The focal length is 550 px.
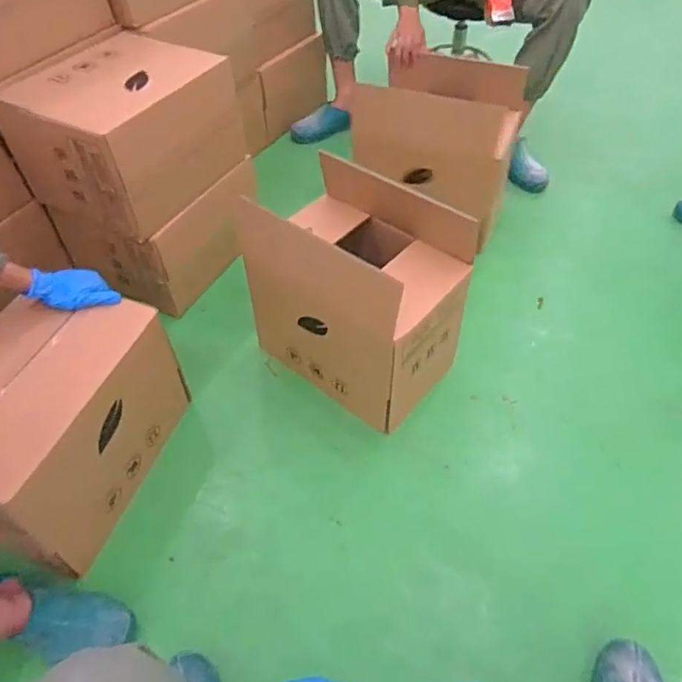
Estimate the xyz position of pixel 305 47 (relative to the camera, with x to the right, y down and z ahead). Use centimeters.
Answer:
(-11.7, -98.1, 175.4)

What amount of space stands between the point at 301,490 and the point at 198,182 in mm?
696

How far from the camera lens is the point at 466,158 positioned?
140.4 cm

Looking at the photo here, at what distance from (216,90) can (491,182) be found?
2.323ft

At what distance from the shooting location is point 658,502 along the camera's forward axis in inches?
47.17

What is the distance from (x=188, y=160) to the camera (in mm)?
1174

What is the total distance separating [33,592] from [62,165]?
2.518 ft

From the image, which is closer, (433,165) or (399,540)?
(399,540)

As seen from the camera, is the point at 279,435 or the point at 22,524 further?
the point at 279,435

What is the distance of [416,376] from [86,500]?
595mm

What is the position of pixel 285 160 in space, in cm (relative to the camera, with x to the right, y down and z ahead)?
(-19.0, -63.5, 187.6)

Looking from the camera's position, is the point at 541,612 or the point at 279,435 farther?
the point at 279,435

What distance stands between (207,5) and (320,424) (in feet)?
3.733

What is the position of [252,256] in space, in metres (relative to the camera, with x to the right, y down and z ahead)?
(-0.164, -0.165, 1.033)

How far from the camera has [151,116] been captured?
103.2 cm

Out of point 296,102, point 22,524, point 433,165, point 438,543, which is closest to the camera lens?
point 22,524

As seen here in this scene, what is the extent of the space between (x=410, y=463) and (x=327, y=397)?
0.723ft

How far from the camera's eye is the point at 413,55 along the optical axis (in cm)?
133.6

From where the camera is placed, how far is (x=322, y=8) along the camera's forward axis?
164.6 cm

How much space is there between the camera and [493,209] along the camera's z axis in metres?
1.407

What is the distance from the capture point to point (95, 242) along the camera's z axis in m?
1.258

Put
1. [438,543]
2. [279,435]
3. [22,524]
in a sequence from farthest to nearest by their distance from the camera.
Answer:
[279,435] → [438,543] → [22,524]

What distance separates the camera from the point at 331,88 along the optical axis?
192.2 cm
